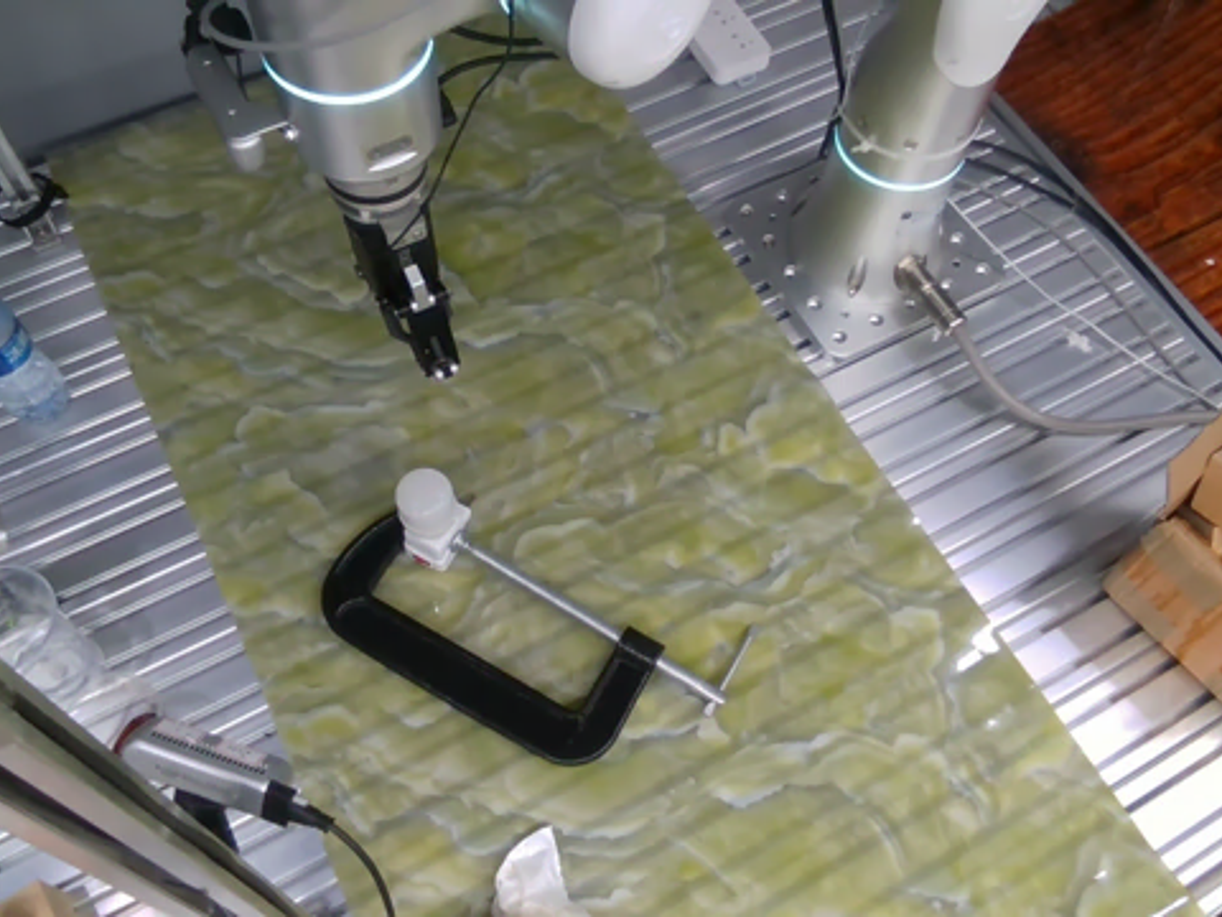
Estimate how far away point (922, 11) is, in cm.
91.5
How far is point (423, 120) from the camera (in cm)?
72.5
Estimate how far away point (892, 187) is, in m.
1.082
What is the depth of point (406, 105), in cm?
70.2
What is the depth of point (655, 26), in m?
0.630
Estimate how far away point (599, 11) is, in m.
0.609
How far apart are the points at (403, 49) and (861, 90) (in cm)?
50.3
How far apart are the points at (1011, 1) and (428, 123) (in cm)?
47.1
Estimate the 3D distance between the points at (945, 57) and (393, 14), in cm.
49.4
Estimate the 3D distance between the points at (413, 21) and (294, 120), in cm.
10.5
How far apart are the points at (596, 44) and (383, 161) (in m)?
0.174
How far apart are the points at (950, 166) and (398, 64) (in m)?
0.592
